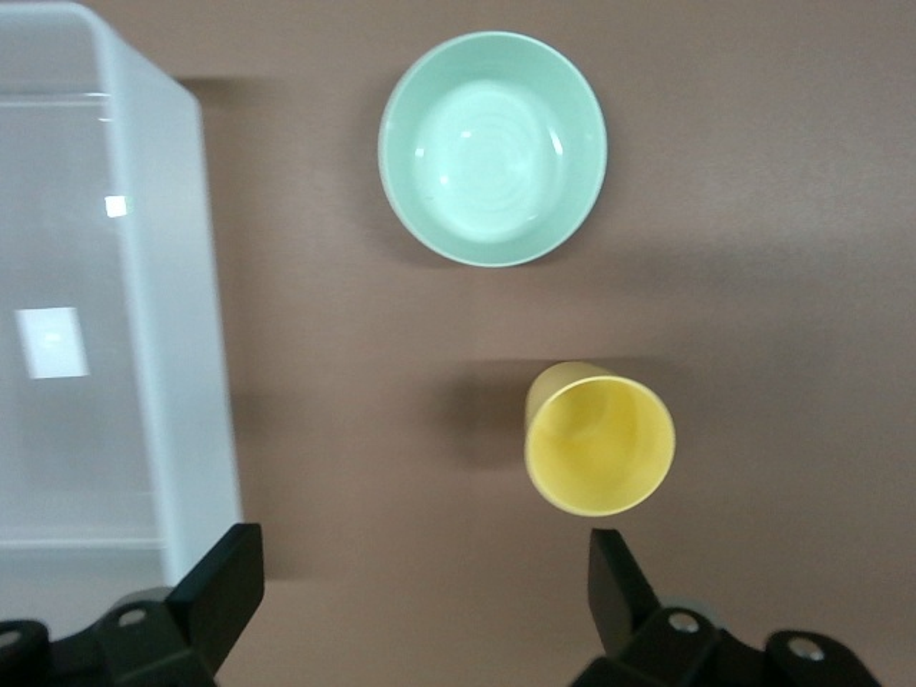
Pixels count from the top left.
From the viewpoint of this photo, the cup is 37 centimeters away.
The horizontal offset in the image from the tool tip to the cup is 10 centimeters to the right.
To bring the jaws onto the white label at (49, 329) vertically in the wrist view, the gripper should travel 6 centimeters up.
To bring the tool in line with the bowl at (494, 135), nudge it right.
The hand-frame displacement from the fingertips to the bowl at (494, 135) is 3 centimeters to the right, 18 centimeters up and 19 centimeters forward.
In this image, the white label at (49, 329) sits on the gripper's left.
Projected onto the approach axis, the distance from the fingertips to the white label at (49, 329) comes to 20 centimeters.
